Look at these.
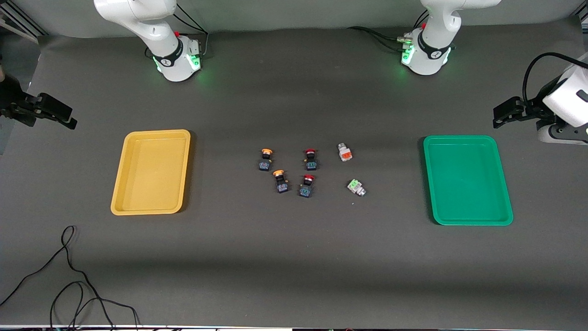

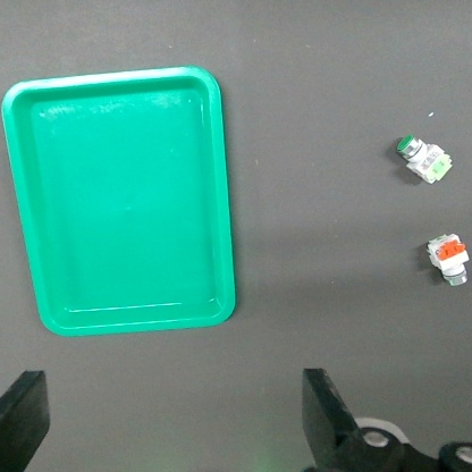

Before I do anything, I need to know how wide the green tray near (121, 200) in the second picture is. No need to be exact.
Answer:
about 10in
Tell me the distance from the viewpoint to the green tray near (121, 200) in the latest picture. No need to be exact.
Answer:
about 23in
